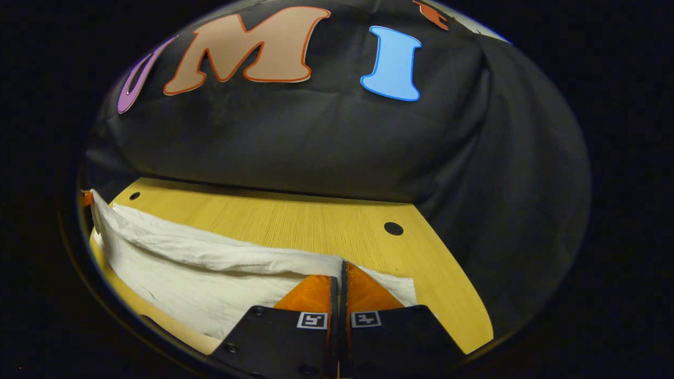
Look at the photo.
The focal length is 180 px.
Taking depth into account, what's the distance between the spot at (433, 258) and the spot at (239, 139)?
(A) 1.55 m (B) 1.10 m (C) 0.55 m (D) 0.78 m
(C)
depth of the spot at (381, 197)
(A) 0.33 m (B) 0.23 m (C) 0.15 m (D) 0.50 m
(D)
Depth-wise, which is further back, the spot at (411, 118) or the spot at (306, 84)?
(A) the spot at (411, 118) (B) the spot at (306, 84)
(A)
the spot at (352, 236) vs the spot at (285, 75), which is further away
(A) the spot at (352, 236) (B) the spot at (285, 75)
(A)
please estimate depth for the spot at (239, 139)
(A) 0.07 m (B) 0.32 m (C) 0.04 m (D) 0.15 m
(B)
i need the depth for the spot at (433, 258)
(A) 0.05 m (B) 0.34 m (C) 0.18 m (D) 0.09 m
(B)
